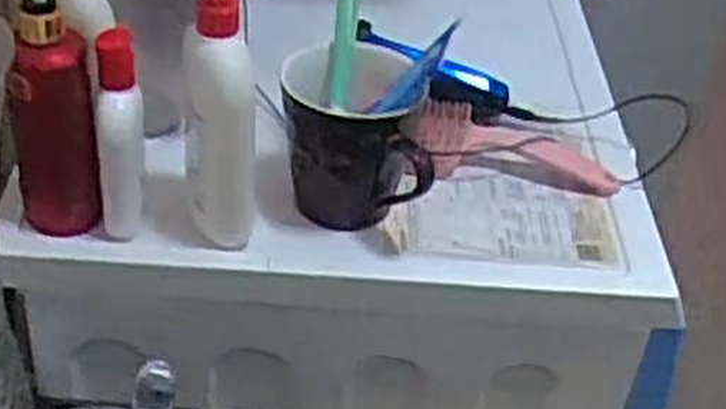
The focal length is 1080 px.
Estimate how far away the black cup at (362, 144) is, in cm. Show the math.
Edge pixels: (357, 43), (357, 230)
Actual span ≈ 13.1 cm
Span in the image = 230 - 43 = 187 px
Distance from the camera = focal length × actual span / span in the image = 1080 × 13.1 / 187 = 75.7 cm
